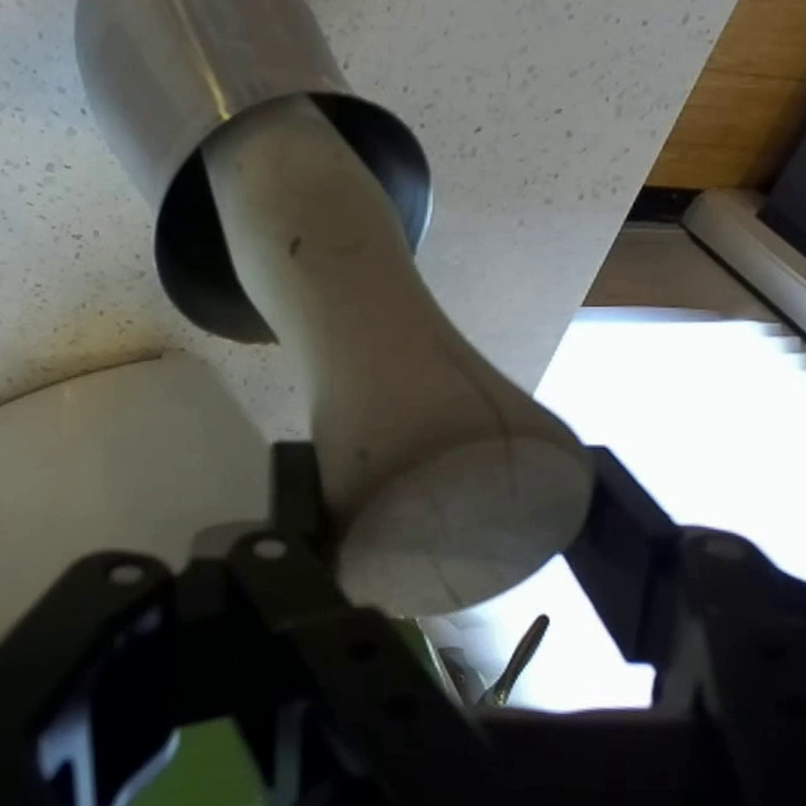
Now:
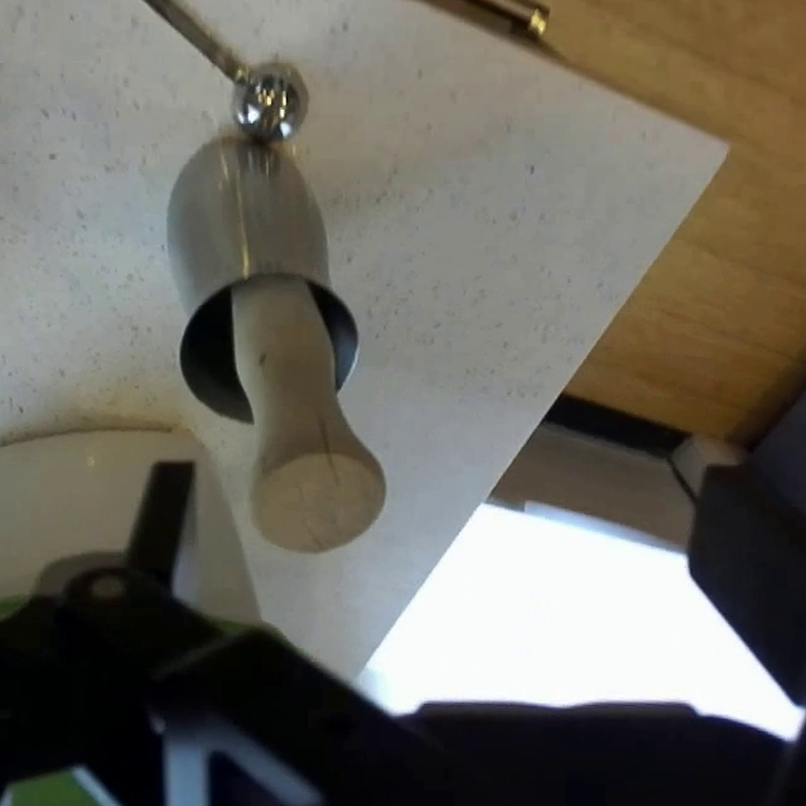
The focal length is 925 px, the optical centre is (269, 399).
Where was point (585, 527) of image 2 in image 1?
[614, 320]
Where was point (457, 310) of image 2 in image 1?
[500, 103]
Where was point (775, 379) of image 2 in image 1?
[781, 108]
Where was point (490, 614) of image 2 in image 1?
hidden
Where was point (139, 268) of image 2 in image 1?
[58, 150]
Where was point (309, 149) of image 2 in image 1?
out of view
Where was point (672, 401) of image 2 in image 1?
[675, 161]
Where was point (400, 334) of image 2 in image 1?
[431, 156]
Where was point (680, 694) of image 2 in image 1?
[754, 471]
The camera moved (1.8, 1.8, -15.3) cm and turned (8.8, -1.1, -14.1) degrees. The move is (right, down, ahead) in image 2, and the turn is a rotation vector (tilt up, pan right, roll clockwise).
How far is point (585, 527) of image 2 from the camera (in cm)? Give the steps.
Same point in image 1: (614, 320)
Lens distortion: small
Corrected for the turn = (614, 320) rotated by (-8.8, 1.1, 14.1) degrees = (628, 551)
Disparity in x = 628 - 585 = 43 px
Pixels from centre = 628 - 269 = 359 px
Depth = (focal length * move right - pixels from centre * move ahead) / disparity = (925 * 1.8 - 359 * (-15.3)) / 43 = (1665 - (-5492.7)) / 43 = 7157.7 / 43 = 166.5 cm
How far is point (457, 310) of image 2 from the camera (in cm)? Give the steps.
Same point in image 1: (500, 103)
Lens distortion: small
Corrected for the turn = (500, 103) rotated by (-8.8, 1.1, 14.1) degrees = (558, 316)
Disparity in x = 558 - 457 = 101 px
Pixels from centre = 558 - 269 = 289 px
Depth = (focal length * move right - pixels from centre * move ahead) / disparity = (925 * 1.8 - 289 * (-15.3)) / 101 = (1665 - (-4421.7)) / 101 = 6086.7 / 101 = 60.3 cm
